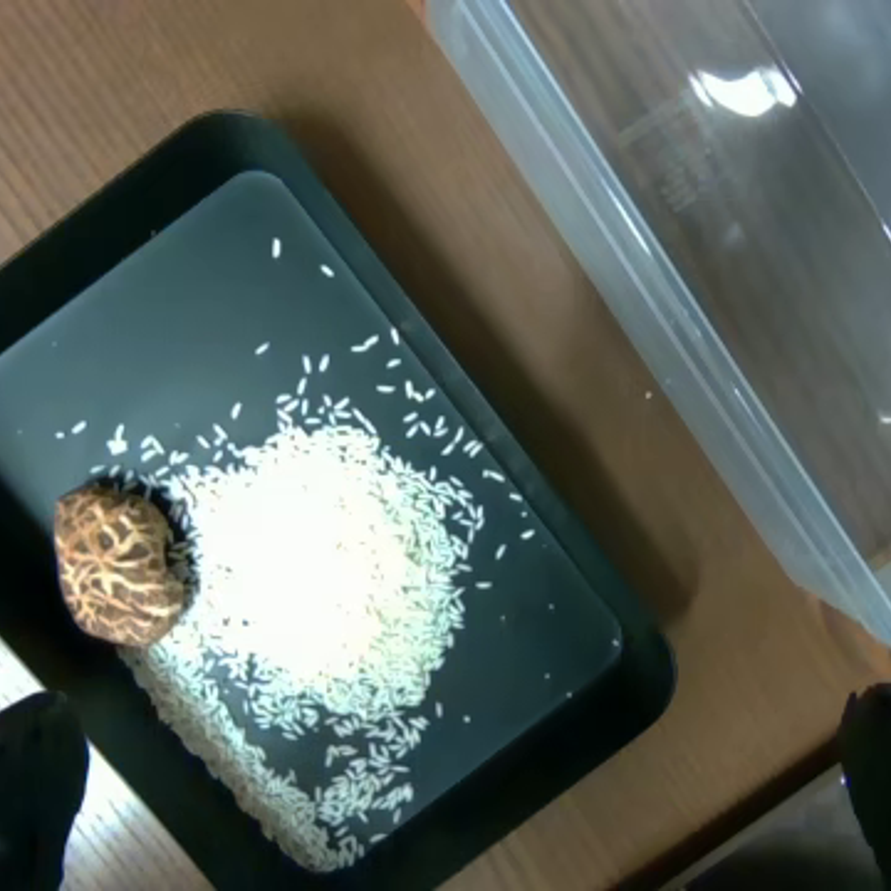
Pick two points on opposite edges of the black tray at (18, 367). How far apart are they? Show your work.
True size ~ 28.5 cm
Edges: (29, 247), (487, 845)
Apparent size = sqrt((487 - 29)**2 + (845 - 247)**2) = 753 px
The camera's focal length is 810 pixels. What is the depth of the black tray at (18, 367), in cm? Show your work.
Distance from the camera = focal length * true size / apparent size = 810 * 28.5 / 753 = 30.7 cm
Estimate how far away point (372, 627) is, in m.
0.328
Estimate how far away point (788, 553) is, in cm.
31.7
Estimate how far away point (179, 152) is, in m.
0.289
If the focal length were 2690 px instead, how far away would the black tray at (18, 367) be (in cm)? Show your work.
Distance from the camera = focal length * true size / apparent size = 2690 * 28.5 / 753 = 101.8 cm
